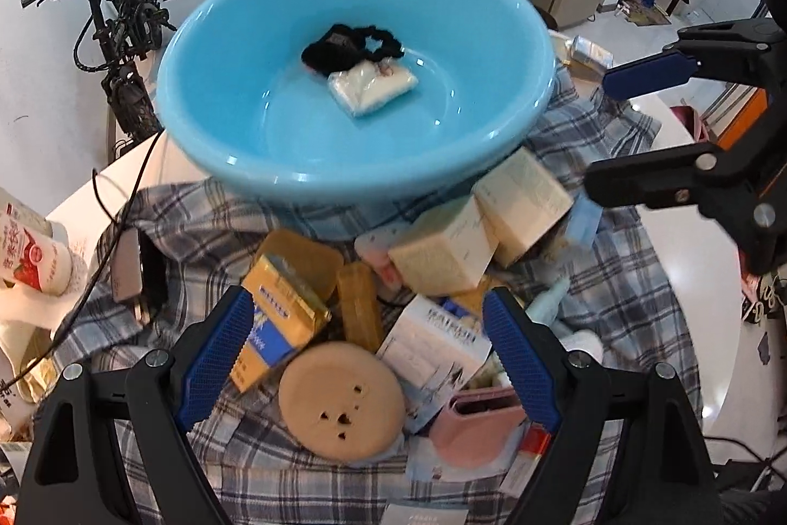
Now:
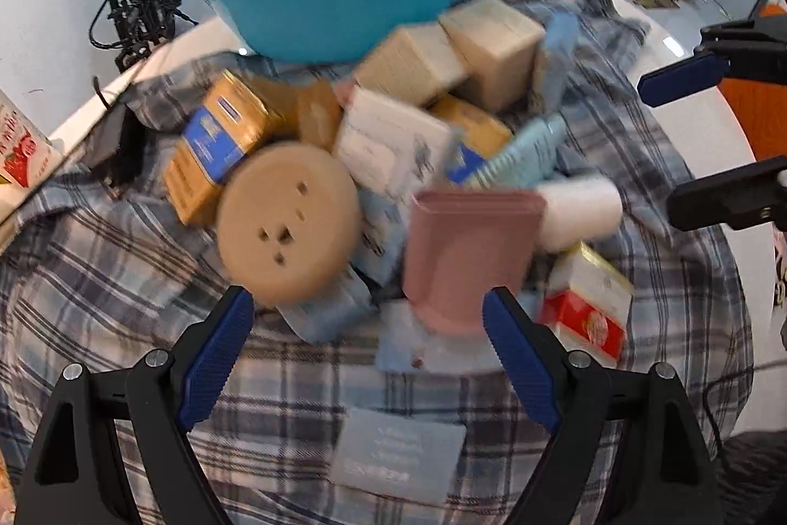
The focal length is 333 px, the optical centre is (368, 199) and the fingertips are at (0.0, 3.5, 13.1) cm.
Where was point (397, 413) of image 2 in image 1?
[420, 501]
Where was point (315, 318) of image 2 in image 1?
[364, 461]
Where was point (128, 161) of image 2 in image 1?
[152, 289]
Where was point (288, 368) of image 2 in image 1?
[338, 477]
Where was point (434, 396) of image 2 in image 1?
[446, 489]
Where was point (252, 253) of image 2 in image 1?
[314, 428]
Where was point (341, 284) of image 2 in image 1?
[389, 447]
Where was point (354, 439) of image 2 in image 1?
[391, 523]
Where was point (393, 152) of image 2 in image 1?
[431, 365]
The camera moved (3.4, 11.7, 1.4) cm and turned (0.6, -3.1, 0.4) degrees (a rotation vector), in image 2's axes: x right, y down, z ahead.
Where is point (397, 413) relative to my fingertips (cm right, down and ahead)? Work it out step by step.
Match in image 1: (420, 501)
Lens distortion: too large to triangulate
Depth by eye ≈ 15.7 cm
Right of the camera ≈ 1.6 cm
Down from the camera ≈ 11.9 cm
Offset = (right, down, depth) − fingertips = (1.6, 11.9, 15.7) − (0.0, 3.5, 13.1) = (1.6, 8.4, 2.6) cm
Between the fingers? no
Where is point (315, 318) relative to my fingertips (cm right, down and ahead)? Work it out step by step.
Match in image 1: (364, 461)
Lens distortion: too large to triangulate
Depth by eye ≈ 15.7 cm
Right of the camera ≈ -2.6 cm
Down from the camera ≈ 5.9 cm
Offset = (right, down, depth) − fingertips = (-2.6, 5.9, 15.7) − (0.0, 3.5, 13.1) = (-2.6, 2.4, 2.6) cm
Between the fingers? no
